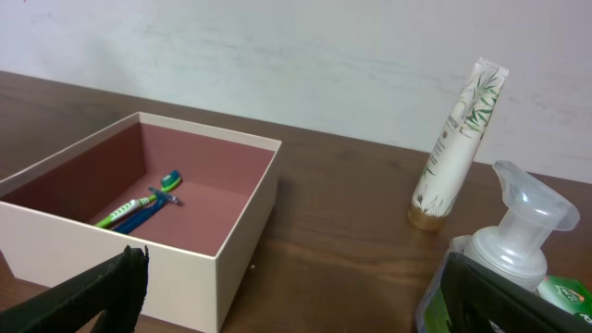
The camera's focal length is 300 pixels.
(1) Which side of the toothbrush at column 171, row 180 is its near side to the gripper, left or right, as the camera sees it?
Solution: Right.
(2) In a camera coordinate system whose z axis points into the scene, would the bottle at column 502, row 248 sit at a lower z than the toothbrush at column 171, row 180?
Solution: Yes.
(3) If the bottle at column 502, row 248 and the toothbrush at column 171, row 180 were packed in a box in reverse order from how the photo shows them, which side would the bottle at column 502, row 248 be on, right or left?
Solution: Left.
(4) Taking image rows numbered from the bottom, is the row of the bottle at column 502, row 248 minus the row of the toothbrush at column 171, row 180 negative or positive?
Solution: Negative.
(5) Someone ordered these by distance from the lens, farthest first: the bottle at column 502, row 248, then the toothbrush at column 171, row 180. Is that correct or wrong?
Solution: Wrong.
